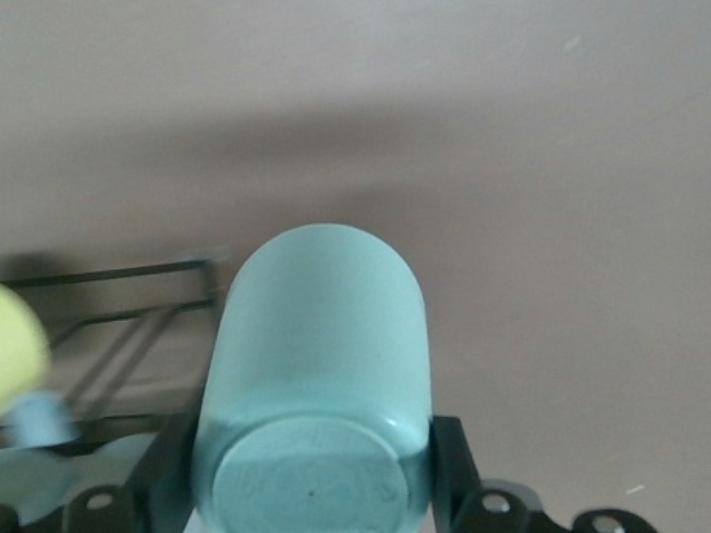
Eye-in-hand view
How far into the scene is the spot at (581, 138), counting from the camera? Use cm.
35.9
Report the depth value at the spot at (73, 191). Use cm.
36.8
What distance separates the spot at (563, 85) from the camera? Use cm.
34.9
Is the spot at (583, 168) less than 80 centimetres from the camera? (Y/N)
Y
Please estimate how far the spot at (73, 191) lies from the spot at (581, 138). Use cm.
31.4
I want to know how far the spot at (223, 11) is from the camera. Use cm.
33.4
